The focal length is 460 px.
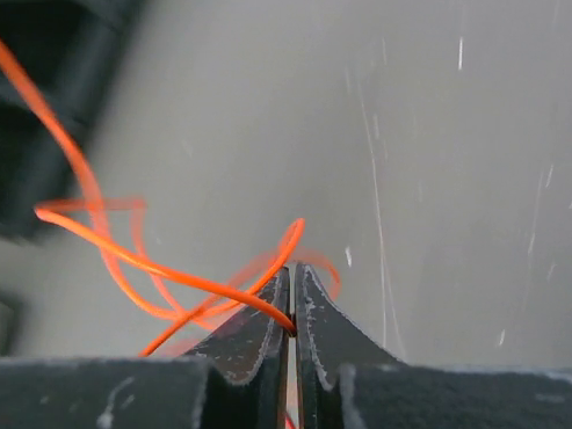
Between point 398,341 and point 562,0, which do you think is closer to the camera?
point 398,341

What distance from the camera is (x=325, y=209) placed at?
363mm

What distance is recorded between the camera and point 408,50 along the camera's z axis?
39.1cm

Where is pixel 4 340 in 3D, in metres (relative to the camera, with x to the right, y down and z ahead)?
(-0.248, 0.111, 0.407)

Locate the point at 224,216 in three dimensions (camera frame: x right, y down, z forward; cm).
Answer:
(-5.2, 0.1, 39.2)

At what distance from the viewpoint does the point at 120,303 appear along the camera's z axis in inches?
15.52

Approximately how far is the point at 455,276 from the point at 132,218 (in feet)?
0.931

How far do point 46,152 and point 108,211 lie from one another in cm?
7.5

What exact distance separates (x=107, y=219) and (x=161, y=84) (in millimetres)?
151

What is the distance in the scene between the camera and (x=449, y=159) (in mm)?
344

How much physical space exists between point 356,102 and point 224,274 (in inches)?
7.22

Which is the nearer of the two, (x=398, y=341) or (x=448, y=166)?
(x=398, y=341)

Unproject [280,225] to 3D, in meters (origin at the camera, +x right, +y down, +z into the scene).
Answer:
(-0.004, 0.009, 0.371)

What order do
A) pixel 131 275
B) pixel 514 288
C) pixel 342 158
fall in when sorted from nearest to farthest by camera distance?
pixel 514 288
pixel 342 158
pixel 131 275

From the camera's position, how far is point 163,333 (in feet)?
1.215

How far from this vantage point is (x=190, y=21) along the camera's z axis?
19.51 inches

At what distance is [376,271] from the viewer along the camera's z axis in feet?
1.088

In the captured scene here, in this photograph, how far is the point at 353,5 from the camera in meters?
0.430

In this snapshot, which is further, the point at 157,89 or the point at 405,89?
the point at 157,89

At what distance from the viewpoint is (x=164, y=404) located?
1.26 inches

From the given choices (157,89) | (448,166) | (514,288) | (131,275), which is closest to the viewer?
(514,288)

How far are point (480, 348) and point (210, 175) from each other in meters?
0.260
